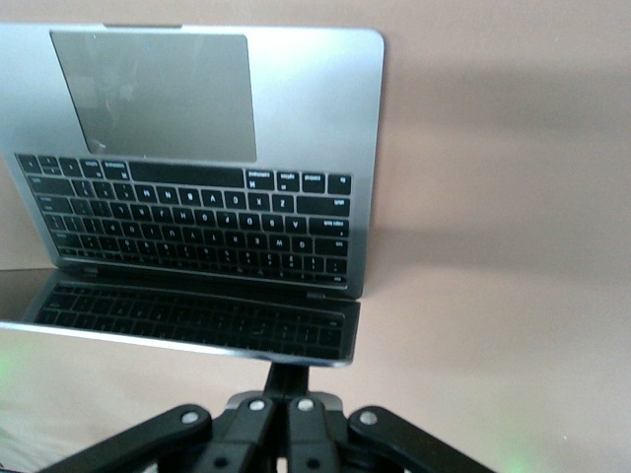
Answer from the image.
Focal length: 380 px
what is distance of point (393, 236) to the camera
Roughly 11.9 inches from the viewpoint.

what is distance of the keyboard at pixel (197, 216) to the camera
Roughly 12.2 inches from the viewpoint.

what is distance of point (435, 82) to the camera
Roughly 9.4 inches from the viewpoint.

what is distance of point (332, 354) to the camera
Roughly 10.9 inches from the viewpoint.

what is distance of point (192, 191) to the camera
Roughly 11.7 inches from the viewpoint.

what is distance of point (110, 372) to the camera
Roughly 18.2 inches from the viewpoint.

